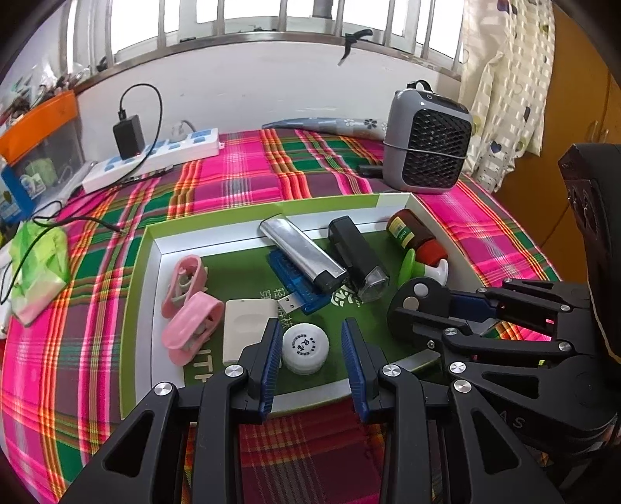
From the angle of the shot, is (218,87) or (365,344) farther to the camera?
(218,87)

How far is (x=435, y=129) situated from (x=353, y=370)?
0.840 feet

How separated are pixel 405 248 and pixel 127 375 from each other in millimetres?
214

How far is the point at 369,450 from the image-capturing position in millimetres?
103

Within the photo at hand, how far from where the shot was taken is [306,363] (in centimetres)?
11.9

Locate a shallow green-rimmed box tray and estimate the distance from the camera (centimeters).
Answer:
(143, 294), 13.6 centimeters

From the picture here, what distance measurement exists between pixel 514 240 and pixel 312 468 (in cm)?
35.4

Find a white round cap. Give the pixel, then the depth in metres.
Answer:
(305, 346), 0.125 metres

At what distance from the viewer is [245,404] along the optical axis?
0.219 feet

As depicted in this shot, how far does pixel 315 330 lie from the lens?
0.430 ft

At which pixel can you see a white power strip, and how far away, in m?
[155, 163], 0.284 m

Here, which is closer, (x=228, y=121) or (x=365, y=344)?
(x=365, y=344)

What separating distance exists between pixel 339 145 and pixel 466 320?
1.099 ft

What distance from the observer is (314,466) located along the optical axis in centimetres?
9.6

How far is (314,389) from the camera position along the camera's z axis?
0.413 ft

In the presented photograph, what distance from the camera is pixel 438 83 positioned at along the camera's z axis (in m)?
0.494

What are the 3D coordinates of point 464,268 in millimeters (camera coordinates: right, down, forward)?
(121, 4, 158)

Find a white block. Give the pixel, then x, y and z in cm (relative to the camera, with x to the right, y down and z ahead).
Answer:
(246,330), at (-3.6, 3.7, 12.7)

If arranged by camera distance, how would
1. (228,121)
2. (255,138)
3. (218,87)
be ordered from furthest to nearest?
(228,121) > (218,87) > (255,138)

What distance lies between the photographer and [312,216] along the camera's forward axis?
200mm

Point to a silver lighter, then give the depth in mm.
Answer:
[300,254], 159 mm

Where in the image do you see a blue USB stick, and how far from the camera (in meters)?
(294, 287), 0.156 meters

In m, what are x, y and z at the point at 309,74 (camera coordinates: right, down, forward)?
(0.001, -0.449, 0.438)
